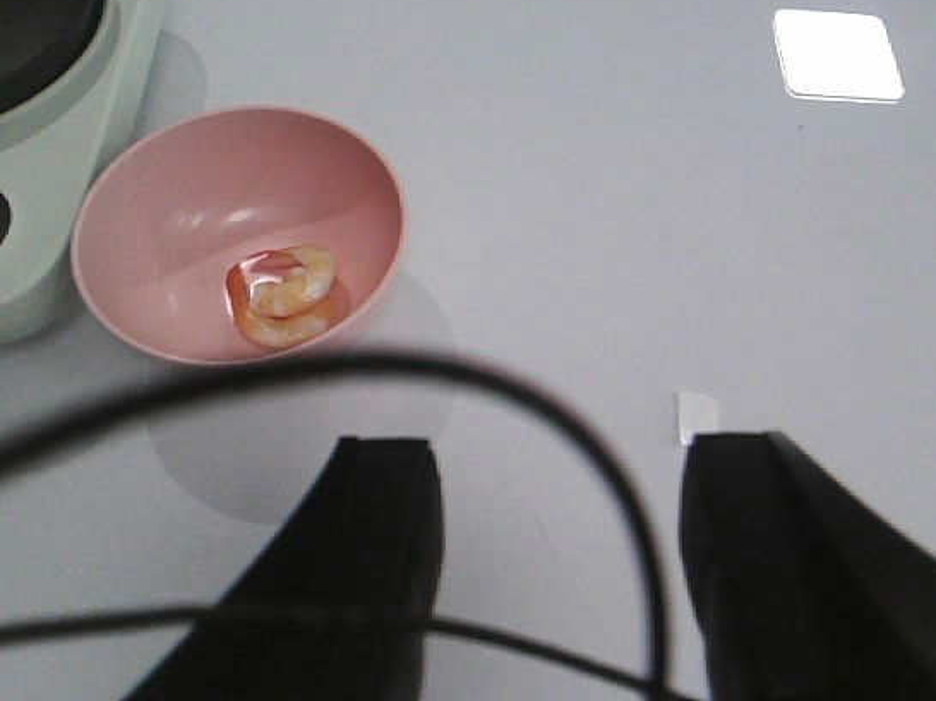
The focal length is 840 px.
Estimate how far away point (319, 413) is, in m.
0.377
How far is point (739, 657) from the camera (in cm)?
8.2
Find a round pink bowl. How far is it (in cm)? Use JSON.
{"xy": [227, 185], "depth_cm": 40.4}
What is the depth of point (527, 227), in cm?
44.2
